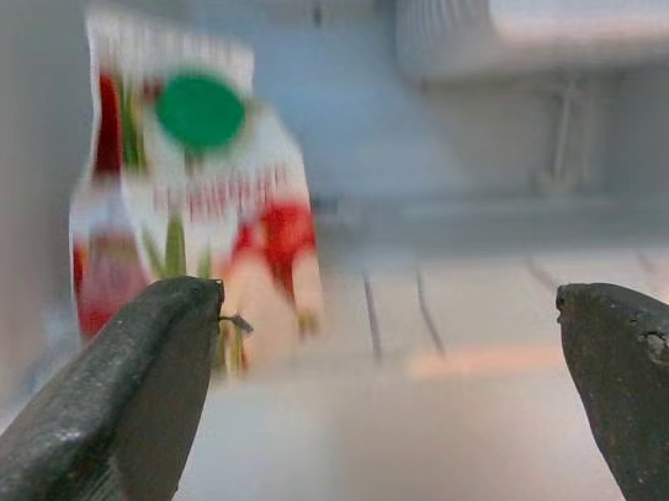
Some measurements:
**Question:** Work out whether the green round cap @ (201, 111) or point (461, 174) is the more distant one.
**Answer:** Point (461, 174)

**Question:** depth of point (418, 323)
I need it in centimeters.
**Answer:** 22.6 cm

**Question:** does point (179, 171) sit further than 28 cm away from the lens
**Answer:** No

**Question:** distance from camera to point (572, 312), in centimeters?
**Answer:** 9.2 cm

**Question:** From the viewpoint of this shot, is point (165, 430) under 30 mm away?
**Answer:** No

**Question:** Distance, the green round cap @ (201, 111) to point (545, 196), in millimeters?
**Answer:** 301 mm

